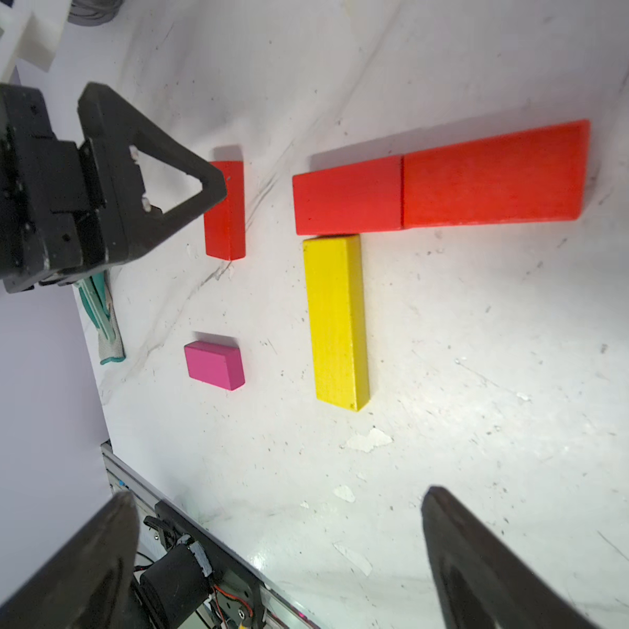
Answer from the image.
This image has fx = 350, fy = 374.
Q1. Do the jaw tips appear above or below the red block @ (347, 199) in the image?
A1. below

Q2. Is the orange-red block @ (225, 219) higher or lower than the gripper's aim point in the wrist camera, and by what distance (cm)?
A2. 3.2 cm up

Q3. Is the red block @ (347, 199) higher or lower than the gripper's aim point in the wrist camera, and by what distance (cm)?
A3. 5.6 cm up

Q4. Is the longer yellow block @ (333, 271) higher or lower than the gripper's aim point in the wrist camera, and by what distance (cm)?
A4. 2.1 cm up

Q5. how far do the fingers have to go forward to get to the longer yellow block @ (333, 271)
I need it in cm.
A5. 11.1 cm

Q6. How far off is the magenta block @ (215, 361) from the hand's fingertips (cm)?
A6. 19.3 cm

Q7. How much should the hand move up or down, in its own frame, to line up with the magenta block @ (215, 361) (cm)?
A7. 7.3 cm down

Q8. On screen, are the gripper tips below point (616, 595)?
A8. no

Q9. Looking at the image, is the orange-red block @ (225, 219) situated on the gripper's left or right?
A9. left

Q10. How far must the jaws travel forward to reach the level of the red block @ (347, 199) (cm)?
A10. 11.0 cm

